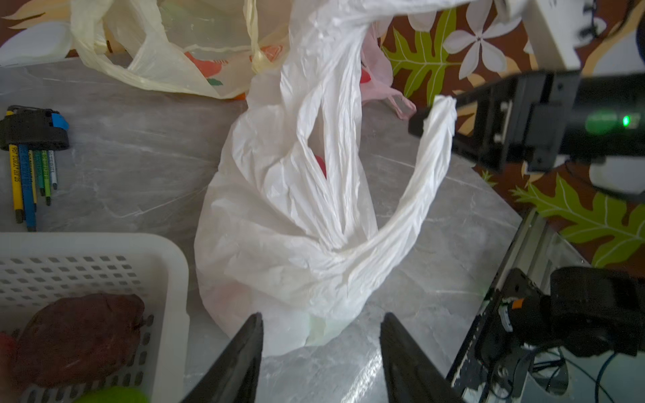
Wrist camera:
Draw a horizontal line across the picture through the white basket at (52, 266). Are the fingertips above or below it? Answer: below
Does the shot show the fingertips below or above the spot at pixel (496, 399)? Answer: above
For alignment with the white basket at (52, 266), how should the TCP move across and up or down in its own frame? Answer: left 20.9 centimetres and down 3.5 centimetres
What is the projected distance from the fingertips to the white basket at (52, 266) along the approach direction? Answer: 7.2 centimetres
